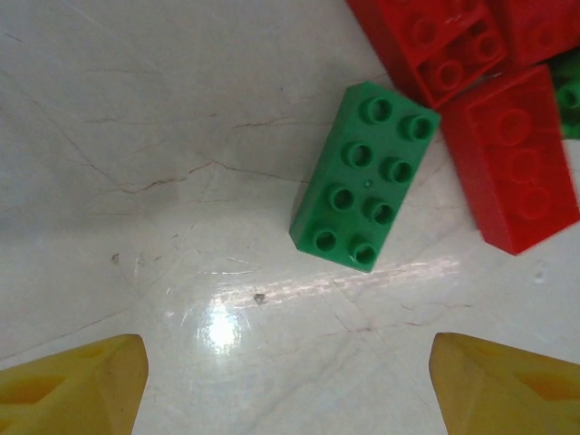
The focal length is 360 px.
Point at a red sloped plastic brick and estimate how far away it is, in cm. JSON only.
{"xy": [512, 159], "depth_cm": 12.9}
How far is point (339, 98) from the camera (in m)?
0.137
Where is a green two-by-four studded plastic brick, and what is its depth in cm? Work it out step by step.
Location: (365, 177)
Edges: (329, 260), (398, 93)
Apparent span = √((398 − 329)² + (260 − 93)²) = 181 px
Actual span ≈ 6.3 cm
Distance = focal length × actual span ÷ apparent span = 360 × 6.3 ÷ 181 = 12.5 cm
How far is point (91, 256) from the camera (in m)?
0.139
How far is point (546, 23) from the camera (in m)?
0.122
